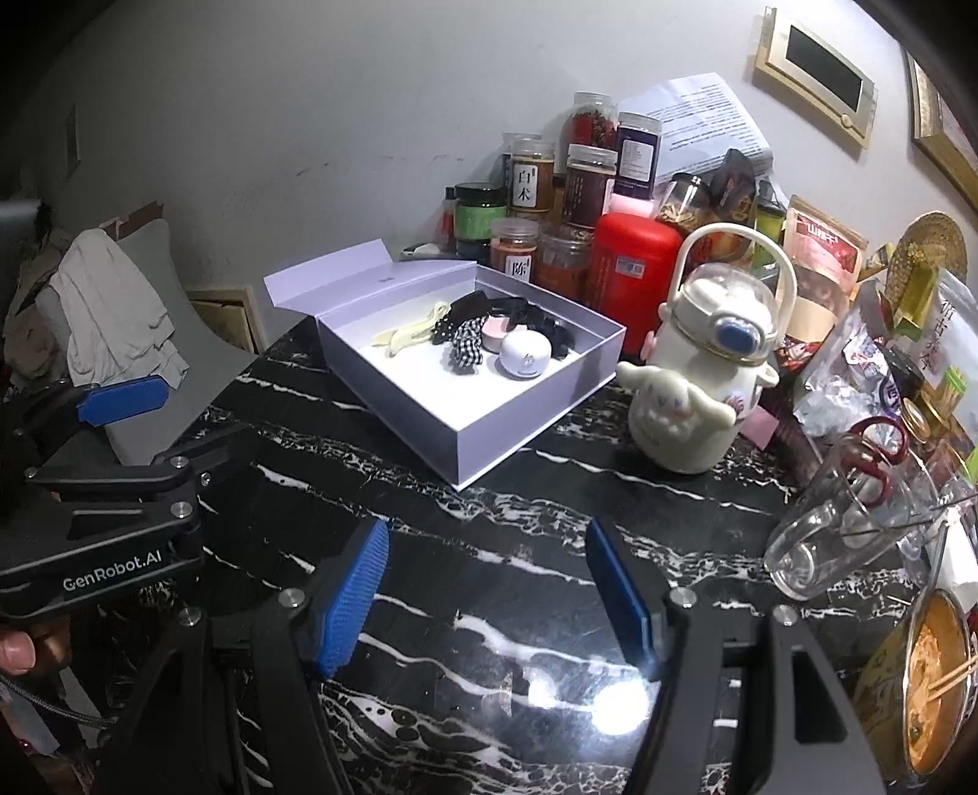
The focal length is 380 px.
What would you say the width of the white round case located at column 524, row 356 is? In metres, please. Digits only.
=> 0.049
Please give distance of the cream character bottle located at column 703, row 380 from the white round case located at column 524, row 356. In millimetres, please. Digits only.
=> 169
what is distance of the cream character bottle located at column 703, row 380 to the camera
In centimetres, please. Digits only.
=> 22.0
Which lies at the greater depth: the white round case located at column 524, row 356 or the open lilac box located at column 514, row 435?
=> white round case
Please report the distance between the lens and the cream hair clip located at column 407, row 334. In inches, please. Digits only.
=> 15.4
